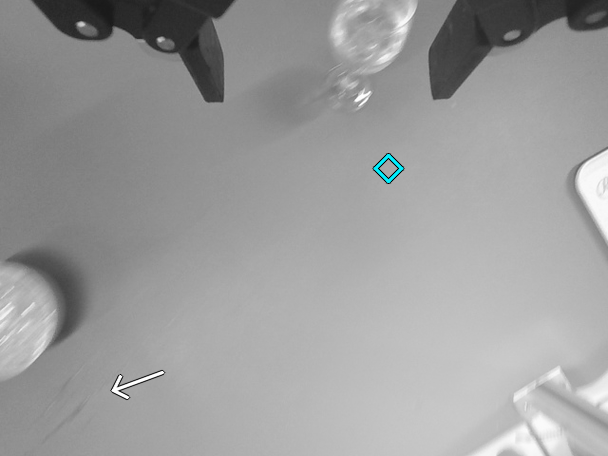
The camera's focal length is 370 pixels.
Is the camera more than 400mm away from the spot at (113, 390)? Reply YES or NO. YES
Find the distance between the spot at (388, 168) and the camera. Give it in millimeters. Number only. 522
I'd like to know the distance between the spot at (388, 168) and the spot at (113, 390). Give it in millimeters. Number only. 492
